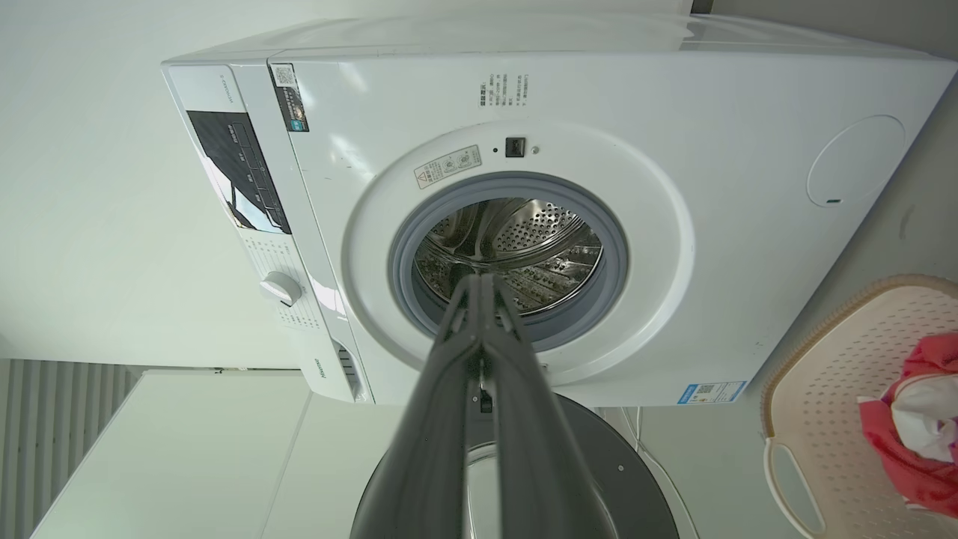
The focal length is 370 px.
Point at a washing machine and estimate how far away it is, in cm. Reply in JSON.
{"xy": [633, 159], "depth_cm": 42.1}
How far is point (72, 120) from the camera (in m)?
0.983
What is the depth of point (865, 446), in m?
0.430
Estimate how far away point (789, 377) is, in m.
0.453
